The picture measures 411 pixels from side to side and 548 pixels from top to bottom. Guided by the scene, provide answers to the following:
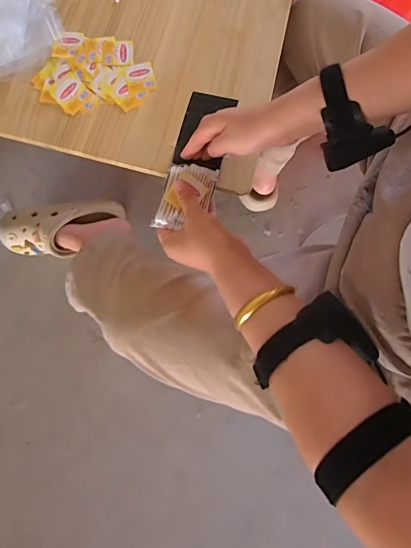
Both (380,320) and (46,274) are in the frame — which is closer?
(380,320)

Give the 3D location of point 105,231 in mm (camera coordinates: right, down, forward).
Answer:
(-218, -111, 953)

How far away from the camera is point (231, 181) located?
53.3 cm

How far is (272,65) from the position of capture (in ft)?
1.756

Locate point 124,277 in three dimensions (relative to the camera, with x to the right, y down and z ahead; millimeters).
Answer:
(-111, -11, 618)

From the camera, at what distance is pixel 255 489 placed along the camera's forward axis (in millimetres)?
1059

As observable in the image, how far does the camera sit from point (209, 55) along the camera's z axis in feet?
1.730

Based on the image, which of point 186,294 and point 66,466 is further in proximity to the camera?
point 66,466

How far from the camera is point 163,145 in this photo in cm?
53.5

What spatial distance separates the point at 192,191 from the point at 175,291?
0.397 feet

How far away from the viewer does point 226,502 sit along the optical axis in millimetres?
1070

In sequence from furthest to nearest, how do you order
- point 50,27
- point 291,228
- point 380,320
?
1. point 291,228
2. point 50,27
3. point 380,320

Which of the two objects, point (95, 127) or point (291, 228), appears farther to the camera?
point (291, 228)

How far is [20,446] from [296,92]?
93.2cm

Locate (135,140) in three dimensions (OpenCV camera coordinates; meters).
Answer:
(-0.093, -0.179, 0.535)

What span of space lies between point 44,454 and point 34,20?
0.844 m

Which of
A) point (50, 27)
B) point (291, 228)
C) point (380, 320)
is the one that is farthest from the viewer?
point (291, 228)

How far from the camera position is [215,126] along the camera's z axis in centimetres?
44.9

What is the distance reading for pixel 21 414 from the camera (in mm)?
1046

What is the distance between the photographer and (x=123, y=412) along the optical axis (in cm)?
104.2

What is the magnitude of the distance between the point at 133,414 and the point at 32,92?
28.27 inches

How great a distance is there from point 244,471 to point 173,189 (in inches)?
28.41

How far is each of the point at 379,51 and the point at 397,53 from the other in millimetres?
17
